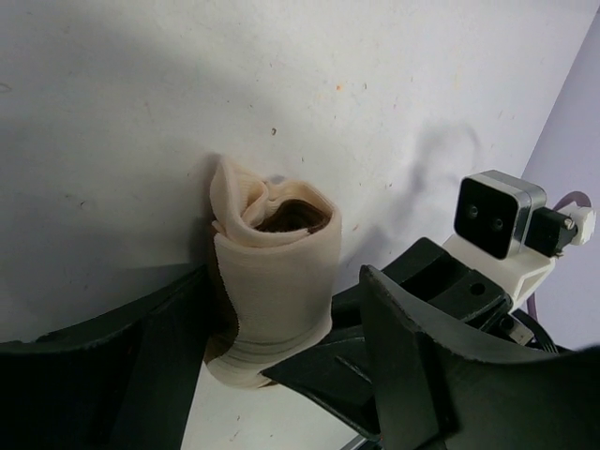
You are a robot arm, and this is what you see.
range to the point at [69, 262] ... 10.5 centimetres.
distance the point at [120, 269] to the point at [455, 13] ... 23.1 centimetres.
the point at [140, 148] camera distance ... 10.8 centimetres.
